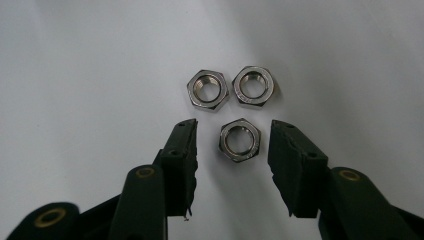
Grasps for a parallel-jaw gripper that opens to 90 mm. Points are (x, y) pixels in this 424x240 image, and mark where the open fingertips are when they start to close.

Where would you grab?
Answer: [[174, 92], [287, 88]]

